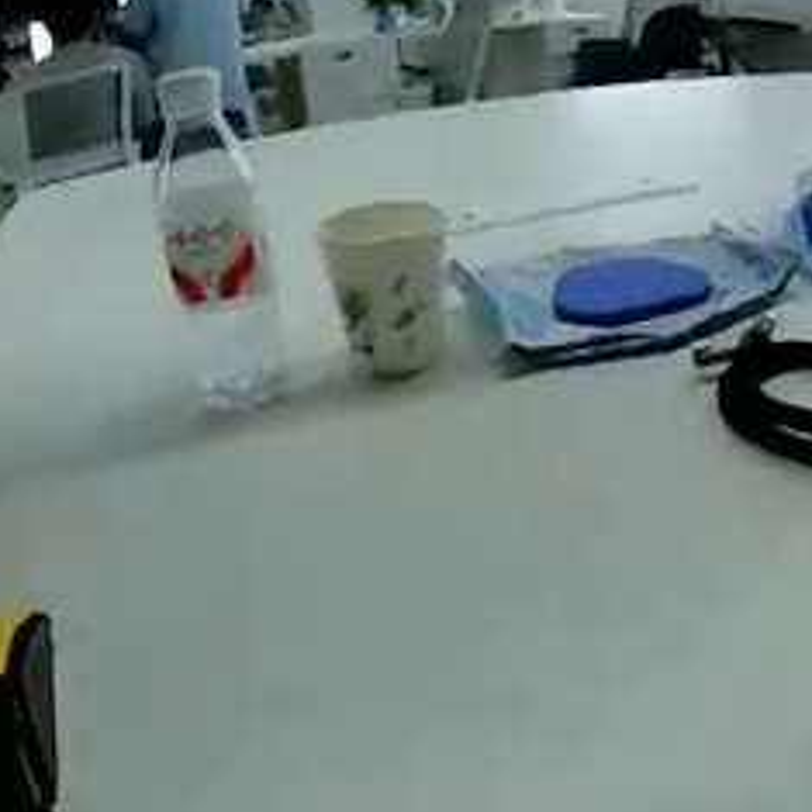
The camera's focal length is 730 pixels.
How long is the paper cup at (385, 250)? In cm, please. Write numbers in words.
Ten centimetres
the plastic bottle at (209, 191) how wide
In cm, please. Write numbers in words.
Five centimetres
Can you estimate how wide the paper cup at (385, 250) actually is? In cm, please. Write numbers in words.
Six centimetres
